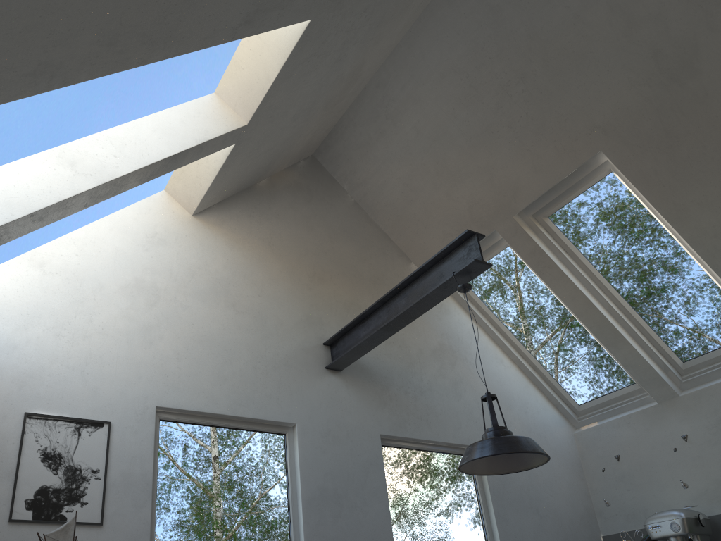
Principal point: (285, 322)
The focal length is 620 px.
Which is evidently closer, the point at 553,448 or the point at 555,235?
the point at 555,235

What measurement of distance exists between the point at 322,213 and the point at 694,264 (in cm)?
277

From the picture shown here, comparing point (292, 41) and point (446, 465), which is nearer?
point (292, 41)

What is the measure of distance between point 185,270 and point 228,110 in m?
1.14

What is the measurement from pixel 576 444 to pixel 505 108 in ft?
9.86

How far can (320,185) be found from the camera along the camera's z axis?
17.7 feet

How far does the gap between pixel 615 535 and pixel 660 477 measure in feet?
2.05

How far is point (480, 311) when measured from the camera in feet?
18.3

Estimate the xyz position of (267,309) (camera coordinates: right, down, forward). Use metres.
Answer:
(-0.12, -0.10, 4.52)

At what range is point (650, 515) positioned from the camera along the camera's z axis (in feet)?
14.6

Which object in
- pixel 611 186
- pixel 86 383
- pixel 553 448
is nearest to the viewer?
pixel 86 383

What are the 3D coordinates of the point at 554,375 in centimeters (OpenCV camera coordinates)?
(242, 47, 552)

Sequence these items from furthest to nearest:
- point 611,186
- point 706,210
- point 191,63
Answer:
point 191,63, point 611,186, point 706,210

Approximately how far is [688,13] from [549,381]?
3072 millimetres

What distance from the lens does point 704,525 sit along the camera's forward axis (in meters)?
4.23

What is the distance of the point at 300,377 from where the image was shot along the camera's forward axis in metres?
4.39

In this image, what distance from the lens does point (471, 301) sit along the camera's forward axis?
18.3 feet

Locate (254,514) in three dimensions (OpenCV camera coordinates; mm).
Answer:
(-200, 1202, 3868)

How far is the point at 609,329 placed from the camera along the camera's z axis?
4.80 meters

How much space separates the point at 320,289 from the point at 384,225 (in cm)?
107

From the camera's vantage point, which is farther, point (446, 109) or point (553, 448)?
point (553, 448)

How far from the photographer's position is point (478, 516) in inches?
185

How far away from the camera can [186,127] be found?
3541mm
